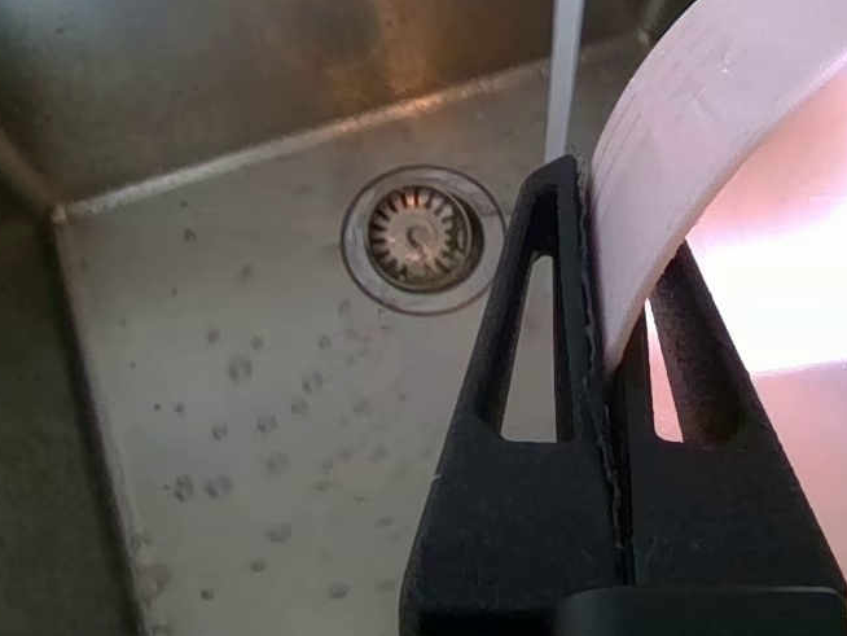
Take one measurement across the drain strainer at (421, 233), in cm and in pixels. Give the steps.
True size ≈ 10.4 cm
Edge pixels: (405, 311), (436, 168)
Size in the image = √((436 - 405)² + (311 - 168)²) = 146 px
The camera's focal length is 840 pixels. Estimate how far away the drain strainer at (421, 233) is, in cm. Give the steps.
Depth = focal length · true size / size in the image = 840 · 10.4 / 146 = 59.8 cm
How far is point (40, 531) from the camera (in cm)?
39.0
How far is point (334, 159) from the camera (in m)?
0.598
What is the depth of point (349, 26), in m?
0.518
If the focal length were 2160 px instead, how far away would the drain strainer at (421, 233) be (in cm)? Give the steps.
Depth = focal length · true size / size in the image = 2160 · 10.4 / 146 = 153.9 cm
